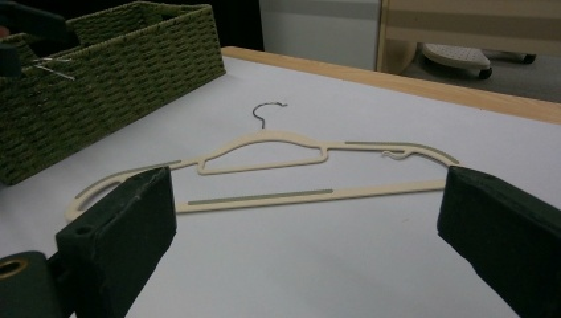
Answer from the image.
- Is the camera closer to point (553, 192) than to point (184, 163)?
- Yes.
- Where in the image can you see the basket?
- (121, 86)
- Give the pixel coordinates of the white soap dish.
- Not in view.
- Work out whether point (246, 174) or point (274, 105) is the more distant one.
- Point (274, 105).
